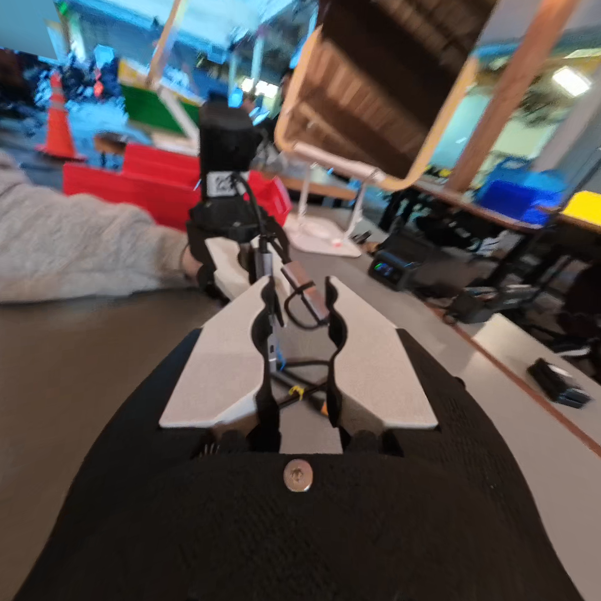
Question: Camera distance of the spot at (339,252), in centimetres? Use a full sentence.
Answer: From the lens, the spot at (339,252) is about 55.3 centimetres away.

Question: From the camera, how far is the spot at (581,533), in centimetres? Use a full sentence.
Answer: The camera is separated from the spot at (581,533) by 20.3 centimetres.

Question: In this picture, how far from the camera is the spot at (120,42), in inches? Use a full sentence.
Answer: Relative to the camera, the spot at (120,42) sits at a depth of 149.5 inches.

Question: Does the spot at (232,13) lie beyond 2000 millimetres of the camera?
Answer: Yes

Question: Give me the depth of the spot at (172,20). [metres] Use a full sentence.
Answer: The spot at (172,20) appears at a camera distance of 0.491 metres.

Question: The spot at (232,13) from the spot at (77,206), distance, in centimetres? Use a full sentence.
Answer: The direct distance between the spot at (232,13) and the spot at (77,206) works out to 645.4 centimetres.

